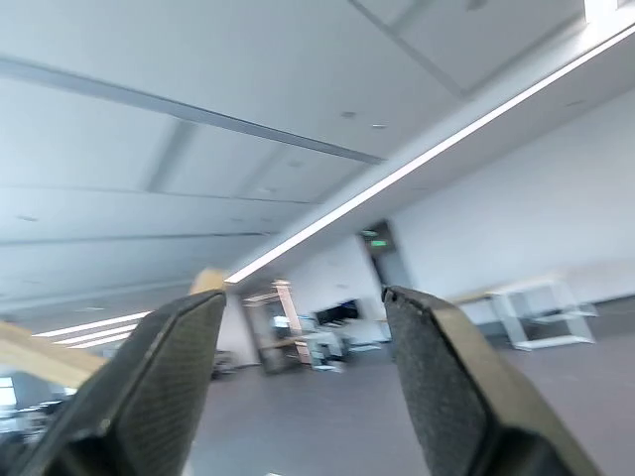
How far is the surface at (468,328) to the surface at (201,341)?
Approx. 2.6 in.

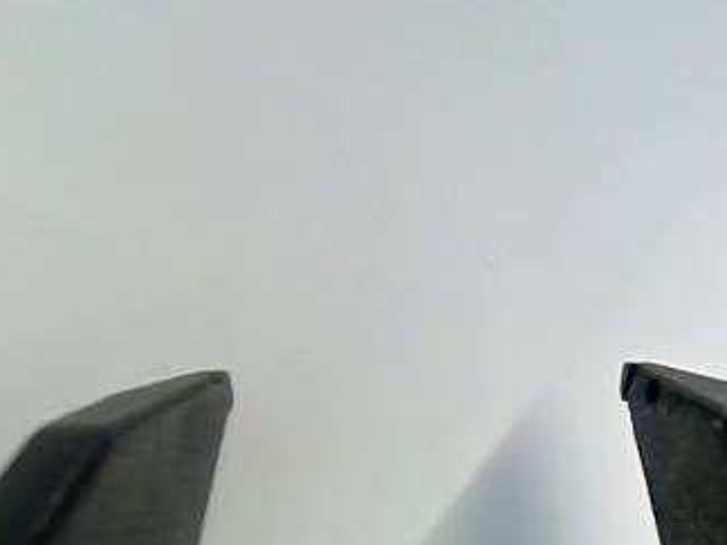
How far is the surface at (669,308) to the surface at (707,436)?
Approx. 3.0 in.

